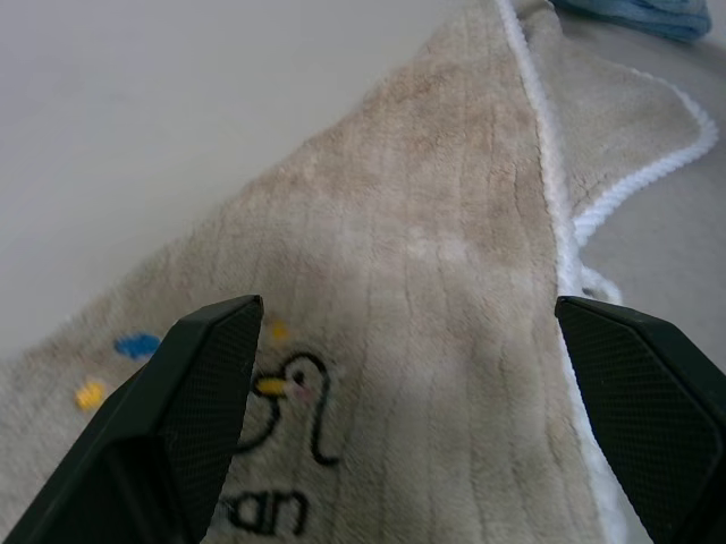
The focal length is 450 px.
the surface at 463,340 distance from lens: 140 millimetres
farther object (the surface at 398,409 | the surface at 499,196): the surface at 499,196
the surface at 57,353 camera range: 105 millimetres
3D distance between the surface at 398,409 and the surface at 463,340: 32 millimetres
camera depth of the surface at 195,248: 132 millimetres
